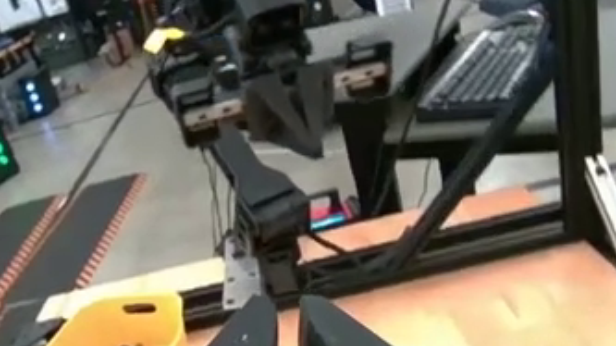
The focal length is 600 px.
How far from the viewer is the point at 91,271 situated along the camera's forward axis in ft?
8.936

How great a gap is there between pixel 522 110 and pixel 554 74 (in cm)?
4.6

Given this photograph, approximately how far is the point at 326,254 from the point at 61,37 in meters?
5.474

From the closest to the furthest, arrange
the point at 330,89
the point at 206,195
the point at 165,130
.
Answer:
the point at 330,89, the point at 206,195, the point at 165,130

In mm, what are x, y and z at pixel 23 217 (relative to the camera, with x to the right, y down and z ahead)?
(-1805, 274, 3592)

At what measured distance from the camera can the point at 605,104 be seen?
35.79 inches

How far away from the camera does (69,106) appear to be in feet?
19.446

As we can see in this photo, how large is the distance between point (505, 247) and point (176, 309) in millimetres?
395

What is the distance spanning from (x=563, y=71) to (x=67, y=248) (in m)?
2.835

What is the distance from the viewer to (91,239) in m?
3.059

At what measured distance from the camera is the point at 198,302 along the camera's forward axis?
29.97 inches

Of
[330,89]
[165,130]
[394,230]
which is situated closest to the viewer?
[330,89]

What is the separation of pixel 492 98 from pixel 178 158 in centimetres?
318.7

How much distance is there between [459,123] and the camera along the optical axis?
0.960 metres

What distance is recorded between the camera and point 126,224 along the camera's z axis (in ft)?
10.284

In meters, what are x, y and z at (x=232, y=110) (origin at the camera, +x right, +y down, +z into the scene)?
(-0.064, -0.052, 0.502)

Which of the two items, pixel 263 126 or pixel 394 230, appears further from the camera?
pixel 394 230

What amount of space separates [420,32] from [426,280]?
0.701m

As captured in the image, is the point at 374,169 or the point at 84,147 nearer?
the point at 374,169

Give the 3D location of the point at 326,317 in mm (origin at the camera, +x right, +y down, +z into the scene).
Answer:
(3, 23, 93)

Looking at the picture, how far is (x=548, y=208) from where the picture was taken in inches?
30.72

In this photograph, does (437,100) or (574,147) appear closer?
(574,147)

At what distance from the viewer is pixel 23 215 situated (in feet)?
11.899
